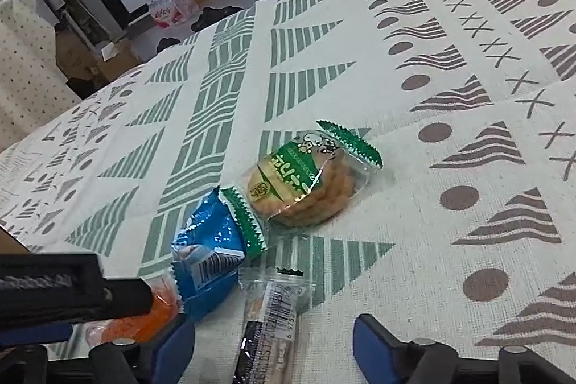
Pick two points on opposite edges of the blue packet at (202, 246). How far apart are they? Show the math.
Actual size: about 3.4 cm
Edges: (181, 229), (237, 274)
Size in the image = sqrt((237 - 181)^2 + (274 - 229)^2) = 72 px
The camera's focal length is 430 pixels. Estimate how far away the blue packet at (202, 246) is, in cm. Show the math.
Distance from the camera = focal length * actual size / size in the image = 430 * 3.4 / 72 = 20.3 cm
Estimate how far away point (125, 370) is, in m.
0.078
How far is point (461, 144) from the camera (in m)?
0.191
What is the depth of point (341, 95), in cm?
26.3
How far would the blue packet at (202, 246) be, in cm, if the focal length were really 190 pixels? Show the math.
Distance from the camera = focal length * actual size / size in the image = 190 * 3.4 / 72 = 9.0 cm
